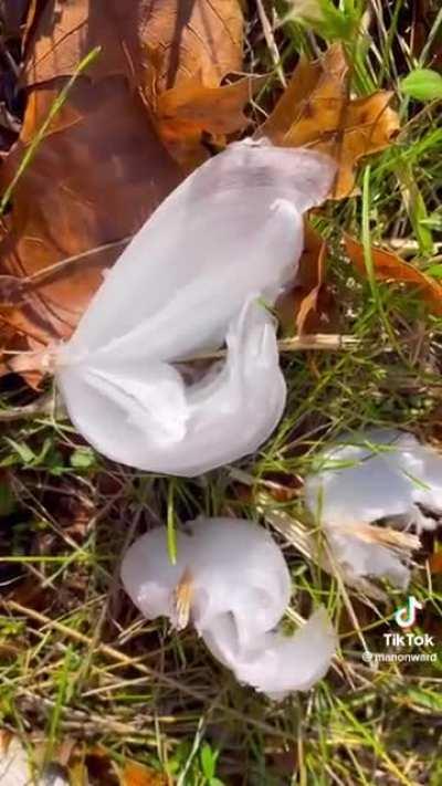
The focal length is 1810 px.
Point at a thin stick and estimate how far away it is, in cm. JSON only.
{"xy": [290, 346], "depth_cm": 54.5}
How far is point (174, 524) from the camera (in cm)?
56.0
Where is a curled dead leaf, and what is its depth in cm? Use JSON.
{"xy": [332, 117], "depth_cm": 52.6}
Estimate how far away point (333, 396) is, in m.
0.56
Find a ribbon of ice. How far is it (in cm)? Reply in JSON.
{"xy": [195, 315], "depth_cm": 52.8}
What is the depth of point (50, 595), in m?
0.57
